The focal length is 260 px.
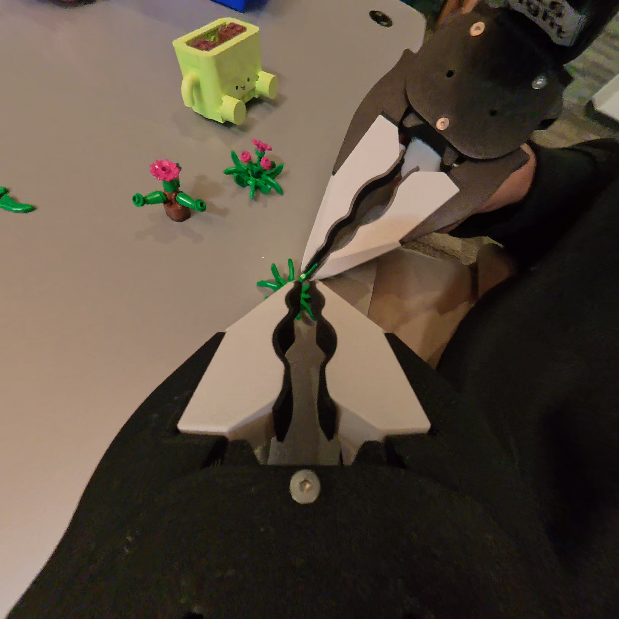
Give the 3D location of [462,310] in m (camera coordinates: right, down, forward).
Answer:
(0.151, 0.001, 0.257)

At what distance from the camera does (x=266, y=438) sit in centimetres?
7.2

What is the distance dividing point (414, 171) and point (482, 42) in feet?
0.202

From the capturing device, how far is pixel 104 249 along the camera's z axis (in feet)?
0.530

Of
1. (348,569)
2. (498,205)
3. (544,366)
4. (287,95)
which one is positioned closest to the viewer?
(348,569)

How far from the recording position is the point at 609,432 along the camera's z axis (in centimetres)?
12.6

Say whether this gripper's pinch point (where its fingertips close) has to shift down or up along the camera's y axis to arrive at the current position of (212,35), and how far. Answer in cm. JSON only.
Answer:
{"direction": "up", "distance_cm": 19.6}

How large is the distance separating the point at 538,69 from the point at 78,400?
0.910 ft

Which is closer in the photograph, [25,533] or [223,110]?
[25,533]

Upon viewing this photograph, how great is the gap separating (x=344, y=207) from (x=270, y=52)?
236 mm

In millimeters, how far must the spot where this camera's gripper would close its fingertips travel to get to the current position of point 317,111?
205

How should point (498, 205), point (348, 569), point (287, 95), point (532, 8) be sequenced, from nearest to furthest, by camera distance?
1. point (348, 569)
2. point (532, 8)
3. point (498, 205)
4. point (287, 95)

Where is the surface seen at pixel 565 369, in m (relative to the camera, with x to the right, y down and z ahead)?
(0.146, 0.034, 0.148)

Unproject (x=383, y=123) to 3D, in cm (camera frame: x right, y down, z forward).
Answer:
(4.2, -10.6, 14.8)

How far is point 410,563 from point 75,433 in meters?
0.160

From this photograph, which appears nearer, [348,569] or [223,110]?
[348,569]

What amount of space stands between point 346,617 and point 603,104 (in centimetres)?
335.2

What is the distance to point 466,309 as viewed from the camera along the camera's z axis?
0.261 metres

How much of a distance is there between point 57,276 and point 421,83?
8.98 inches

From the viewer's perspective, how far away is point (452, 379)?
0.174 m

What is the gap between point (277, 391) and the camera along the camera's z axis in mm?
74

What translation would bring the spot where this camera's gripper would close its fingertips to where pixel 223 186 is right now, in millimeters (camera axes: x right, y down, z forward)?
(-65, -79, 46)

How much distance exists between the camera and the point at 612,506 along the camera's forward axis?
0.117 metres

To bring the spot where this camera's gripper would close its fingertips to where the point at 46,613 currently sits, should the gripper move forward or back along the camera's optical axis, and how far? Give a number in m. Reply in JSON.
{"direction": "back", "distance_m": 0.114}

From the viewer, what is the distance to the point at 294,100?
0.251 meters

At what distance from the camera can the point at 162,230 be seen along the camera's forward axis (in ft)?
0.574

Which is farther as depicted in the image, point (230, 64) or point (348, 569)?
point (230, 64)
